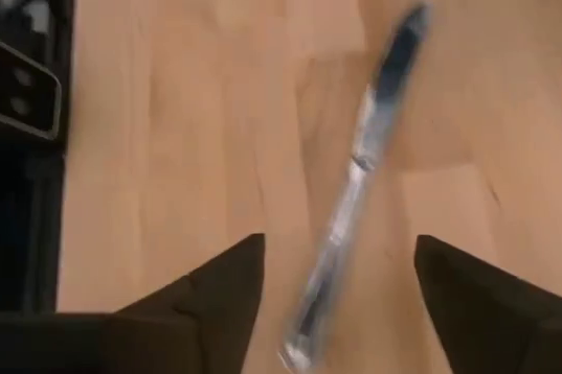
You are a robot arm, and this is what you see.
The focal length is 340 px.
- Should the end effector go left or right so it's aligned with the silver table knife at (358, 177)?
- I'm going with right.
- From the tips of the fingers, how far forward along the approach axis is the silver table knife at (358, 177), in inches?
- 3.1 in.
